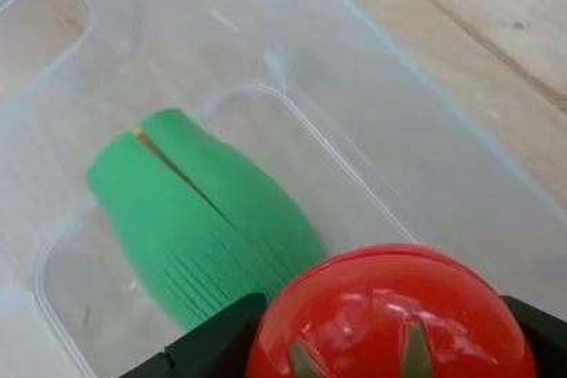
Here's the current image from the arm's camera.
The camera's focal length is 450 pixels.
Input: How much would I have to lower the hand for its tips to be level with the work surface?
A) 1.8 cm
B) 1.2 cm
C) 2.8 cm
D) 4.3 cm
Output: D
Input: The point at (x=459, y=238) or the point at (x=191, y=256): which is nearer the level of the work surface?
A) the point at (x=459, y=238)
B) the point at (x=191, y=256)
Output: A
